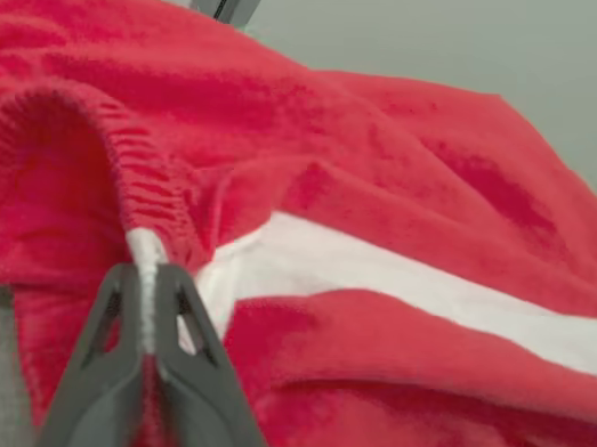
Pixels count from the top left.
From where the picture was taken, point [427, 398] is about 16.1 centimetres away.
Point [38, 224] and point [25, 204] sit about 0.6 centimetres from each other.
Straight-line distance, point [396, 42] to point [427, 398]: 57.8 centimetres.
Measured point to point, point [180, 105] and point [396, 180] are 8.3 centimetres apart.
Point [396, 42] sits 67.7 centimetres from the camera.
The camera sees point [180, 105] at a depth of 17.4 centimetres.
